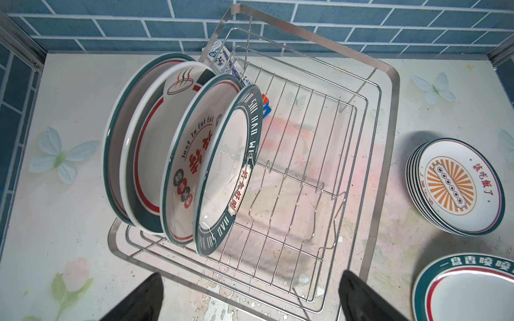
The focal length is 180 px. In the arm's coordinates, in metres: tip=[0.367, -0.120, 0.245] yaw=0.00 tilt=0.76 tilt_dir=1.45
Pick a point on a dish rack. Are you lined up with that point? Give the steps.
Dish rack: at (306, 194)
Going straight down, the gripper lands at: (232, 246)
Gap right in the picture ≈ 0.141 m
Gap up in the picture ≈ 0.087 m
Picture right, in the arm's axes = (cos(yaw), sin(yaw)) = (cos(0.00), sin(0.00)) = (1.000, 0.000)
Picture up, in the arm's axes = (-sin(yaw), cos(yaw)) = (0.000, 1.000)
Move = gap right * picture right + gap up * picture up = 0.141 * (1.000, 0.000) + 0.087 * (0.000, 1.000) = (0.141, 0.087) m
New position = tip + move = (0.367, -0.120) + (0.141, 0.087) = (0.508, -0.033) m
Length of the move = sqrt(0.141^2 + 0.087^2) = 0.166 m
Lined up (within 0.02 m)? 0.166 >= 0.02, so no
